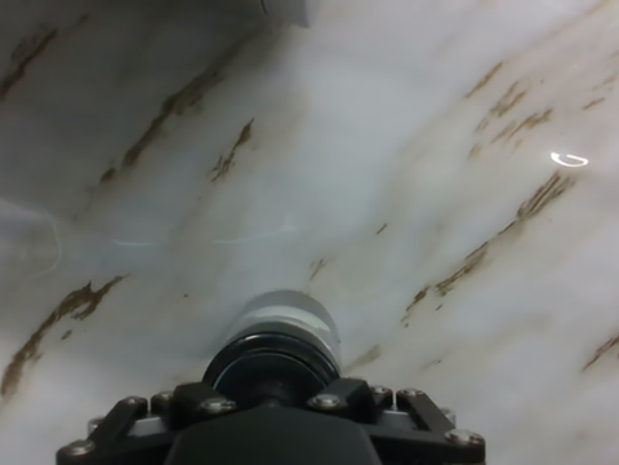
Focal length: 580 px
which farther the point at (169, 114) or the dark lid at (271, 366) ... The point at (169, 114).
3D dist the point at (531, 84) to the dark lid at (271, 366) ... 22.8 centimetres.
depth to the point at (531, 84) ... 34.8 centimetres.
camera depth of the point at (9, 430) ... 36.4 centimetres.
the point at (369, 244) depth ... 35.5 centimetres.
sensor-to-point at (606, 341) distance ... 35.4 centimetres.
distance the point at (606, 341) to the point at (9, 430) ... 37.0 centimetres.
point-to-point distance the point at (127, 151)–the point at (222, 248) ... 8.4 centimetres.
